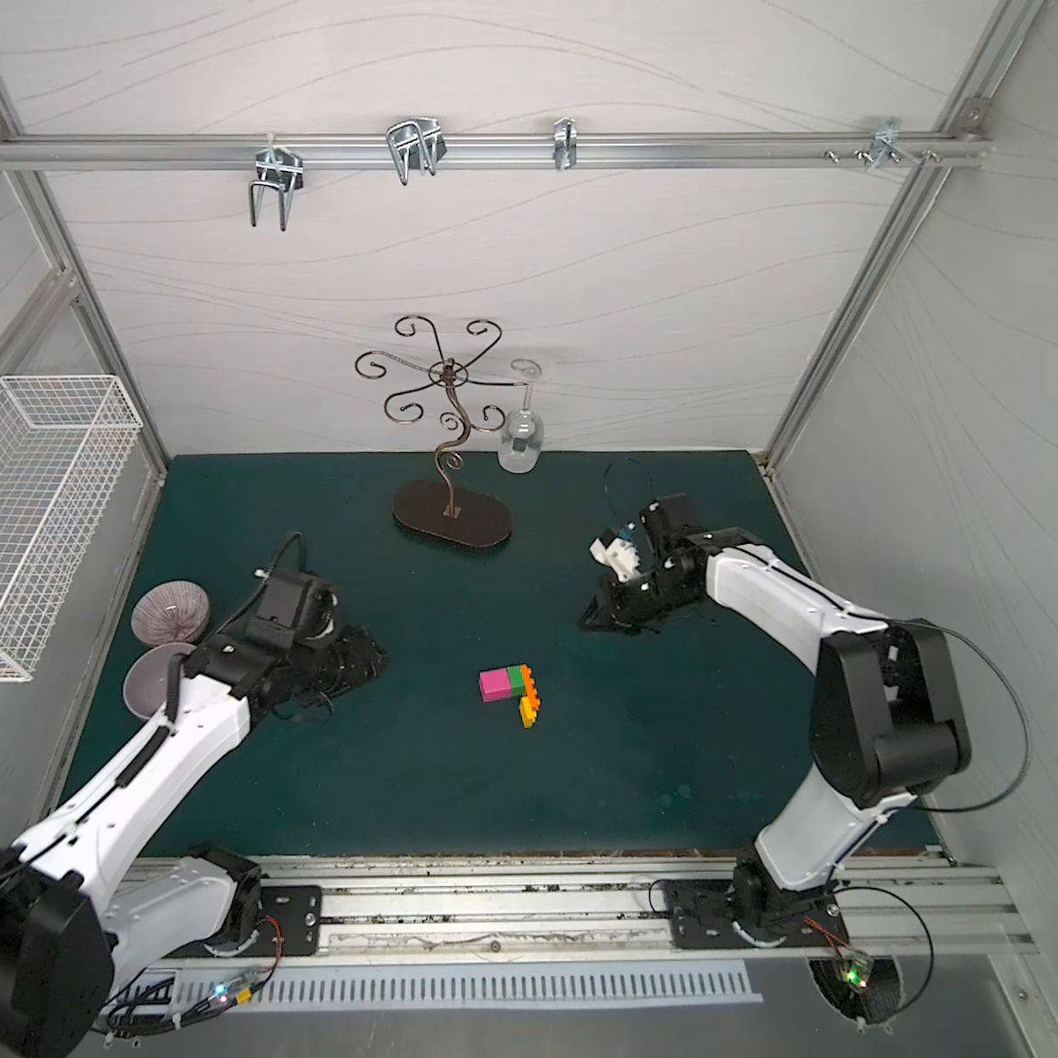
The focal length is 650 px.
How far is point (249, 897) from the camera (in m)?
0.654
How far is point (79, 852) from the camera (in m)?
0.419
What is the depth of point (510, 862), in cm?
81.6
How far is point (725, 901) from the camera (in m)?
0.756
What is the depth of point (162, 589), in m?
0.998
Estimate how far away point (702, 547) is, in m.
0.686
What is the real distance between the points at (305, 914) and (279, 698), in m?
0.325
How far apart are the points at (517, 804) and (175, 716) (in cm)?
49.5
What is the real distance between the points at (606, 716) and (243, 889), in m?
0.506
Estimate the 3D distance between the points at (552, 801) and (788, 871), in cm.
28.7
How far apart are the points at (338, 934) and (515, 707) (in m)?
0.354
